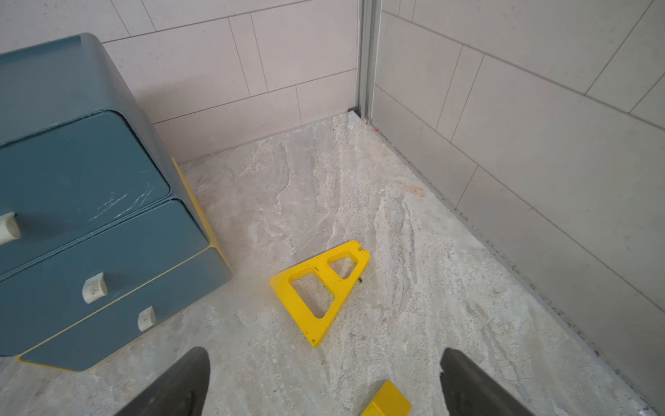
I'd like the distance from the camera to point <312, 388>.
Answer: around 24.8 centimeters
Which lies at a shorter distance from the camera: point <108, 406> or point <439, 235>?
Answer: point <108, 406>
Can you estimate how far point <108, 406> is from point <198, 179>?
Answer: around 33.5 centimeters
So how much further back is point <412, 293> than point <97, 310>, then?
Answer: around 8.7 centimeters
Check which of point <438, 79> and point <198, 179> is farther from the camera.
Answer: point <198, 179>
